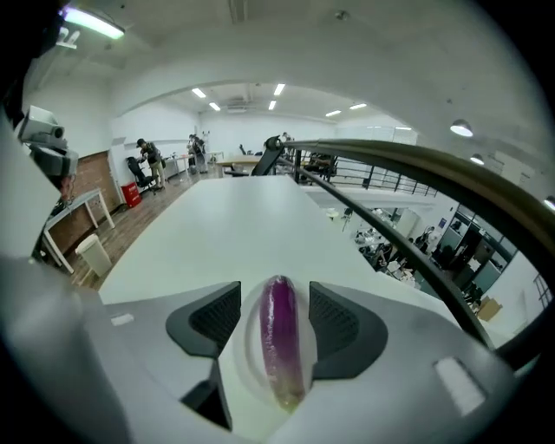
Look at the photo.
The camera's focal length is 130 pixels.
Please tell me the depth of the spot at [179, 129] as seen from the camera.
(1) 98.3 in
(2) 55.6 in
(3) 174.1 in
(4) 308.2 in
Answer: 3
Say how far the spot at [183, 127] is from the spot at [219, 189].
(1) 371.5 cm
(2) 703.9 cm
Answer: 2
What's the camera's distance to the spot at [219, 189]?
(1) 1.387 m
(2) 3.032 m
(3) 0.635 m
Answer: 3
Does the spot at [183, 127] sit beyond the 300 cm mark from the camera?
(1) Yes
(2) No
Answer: 1
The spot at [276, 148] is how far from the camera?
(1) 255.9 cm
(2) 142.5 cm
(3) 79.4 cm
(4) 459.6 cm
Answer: 2
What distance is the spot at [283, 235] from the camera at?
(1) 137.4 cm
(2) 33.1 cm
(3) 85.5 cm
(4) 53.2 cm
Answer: 2
